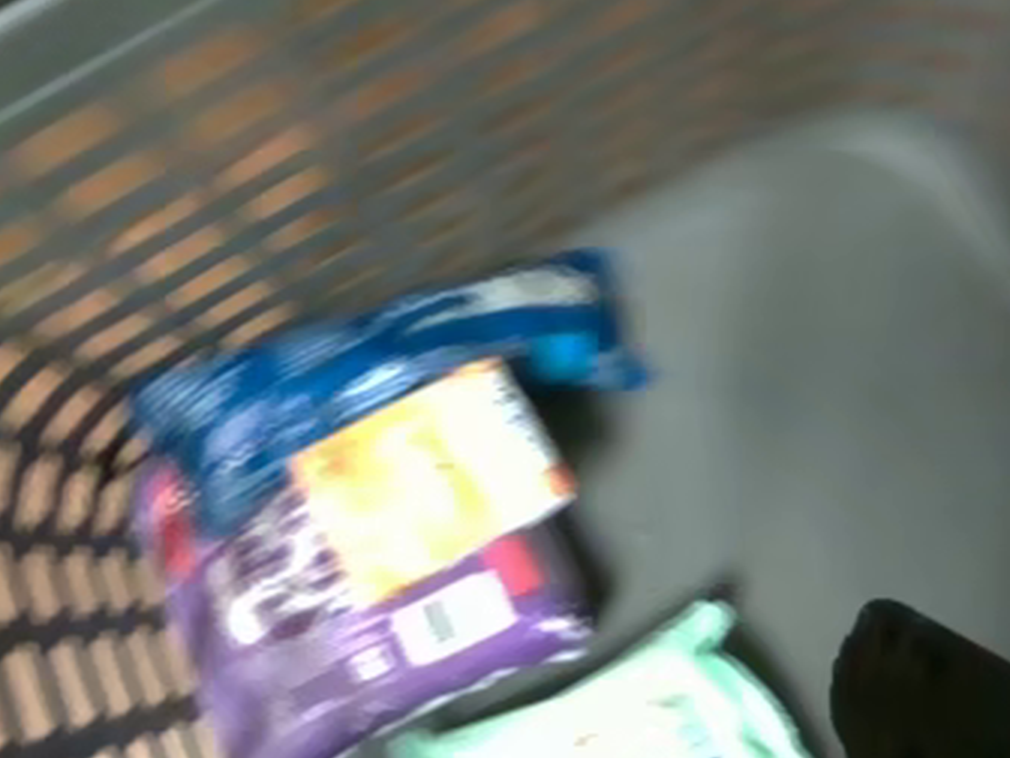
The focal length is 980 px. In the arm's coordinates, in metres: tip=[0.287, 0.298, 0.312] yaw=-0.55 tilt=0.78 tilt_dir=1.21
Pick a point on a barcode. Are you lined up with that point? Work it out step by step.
Barcode: pixel (461, 612)
Where the gripper would land if it went straight down: (493, 633)
Gap right in the image ≈ -0.010 m
Gap up in the image ≈ 0.007 m
Image right, in the arm's axes = (cos(yaw), sin(yaw)) = (cos(-0.55), sin(-0.55)) = (0.853, -0.523)
Image up, in the arm's axes = (-sin(yaw), cos(yaw)) = (0.523, 0.853)
Move = gap right × image right + gap up × image up = -0.010 × (0.853, -0.523) + 0.007 × (0.523, 0.853) = (-0.005, 0.011) m
Goal = tip + move = (0.287, 0.298) + (-0.005, 0.011) = (0.282, 0.309) m
Distance to move = √((-0.005)² + 0.011²) = 0.012 m
Lined up (within 0.02 m)? 0.012 < 0.02, so yes
